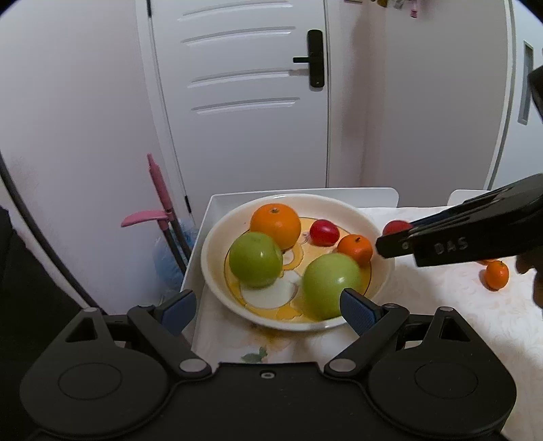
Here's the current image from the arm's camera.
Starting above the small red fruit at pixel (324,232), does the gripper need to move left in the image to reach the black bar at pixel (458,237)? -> No.
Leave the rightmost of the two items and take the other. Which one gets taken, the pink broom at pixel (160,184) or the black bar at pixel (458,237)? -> The pink broom.
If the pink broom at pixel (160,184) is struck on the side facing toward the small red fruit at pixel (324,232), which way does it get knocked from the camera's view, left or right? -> Left.
